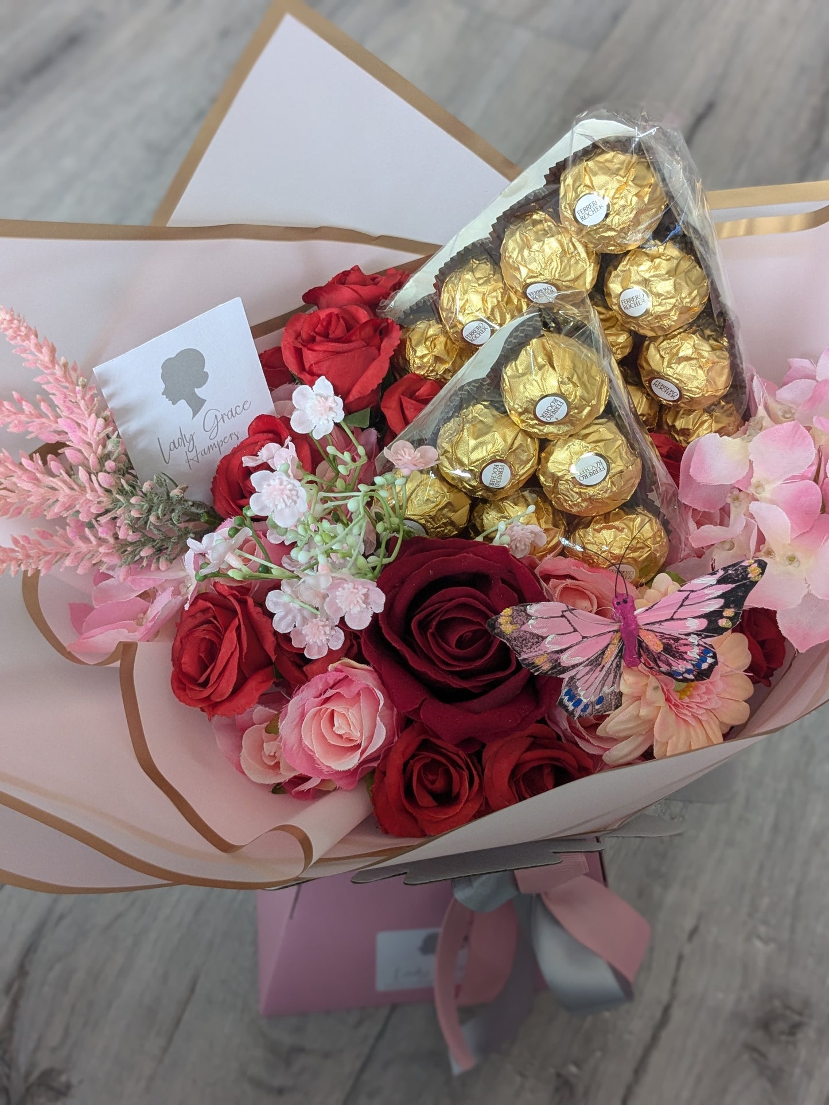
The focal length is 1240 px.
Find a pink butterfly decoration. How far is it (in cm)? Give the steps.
Pixel: (628, 637)
Endpoints: (522, 662), (761, 578)
Apparent size = √((761 - 522)² + (662 - 578)²) = 253 px
Real size ≈ 7.1 cm
Depth = focal length × real size / apparent size = 1240 × 7.1 / 253 = 34.8 cm
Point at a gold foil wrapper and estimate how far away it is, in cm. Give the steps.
Pixel: (554, 386)
Endpoints: (504, 405), (602, 369)
Apparent size = √((602 - 504)² + (405 - 369)²) = 104 px
Real size ≈ 3.2 cm
Depth = focal length × real size / apparent size = 1240 × 3.2 / 104 = 38.2 cm
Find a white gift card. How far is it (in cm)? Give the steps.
Pixel: (188, 397)
Endpoints: (139, 474), (241, 302)
Apparent size = √((241 - 139)² + (474 - 302)²) = 200 px
Real size ≈ 6.7 cm
Depth = focal length × real size / apparent size = 1240 × 6.7 / 200 = 41.5 cm
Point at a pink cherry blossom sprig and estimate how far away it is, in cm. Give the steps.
Pixel: (315, 527)
Endpoints: (277, 631), (342, 403)
Apparent size = √((342 - 277)² + (631 - 403)²) = 237 px
Real size ≈ 7.2 cm
Depth = focal length × real size / apparent size = 1240 × 7.2 / 237 = 37.7 cm
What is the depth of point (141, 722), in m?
0.375
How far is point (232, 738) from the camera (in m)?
0.405
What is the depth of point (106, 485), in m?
0.393
